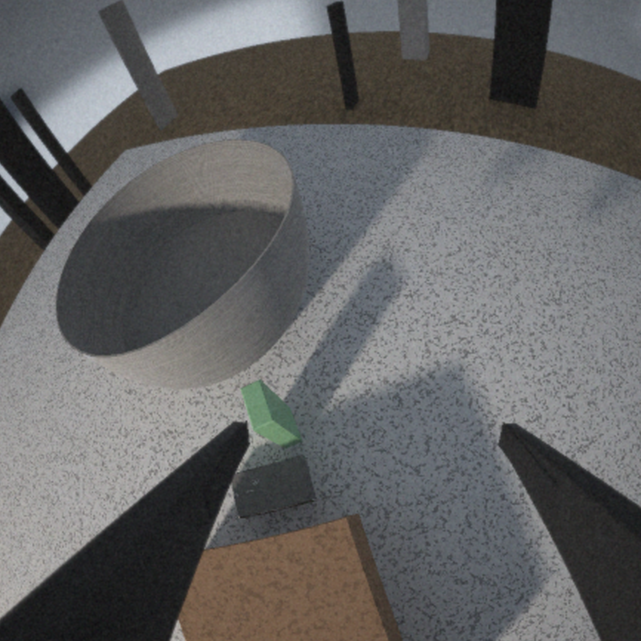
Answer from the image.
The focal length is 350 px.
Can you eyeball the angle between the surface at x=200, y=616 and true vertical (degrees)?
90
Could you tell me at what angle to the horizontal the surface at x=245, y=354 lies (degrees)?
78
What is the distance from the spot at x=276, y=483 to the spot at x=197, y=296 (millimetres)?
180
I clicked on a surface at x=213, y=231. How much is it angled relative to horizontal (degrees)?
0
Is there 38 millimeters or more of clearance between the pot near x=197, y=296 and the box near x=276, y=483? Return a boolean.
true
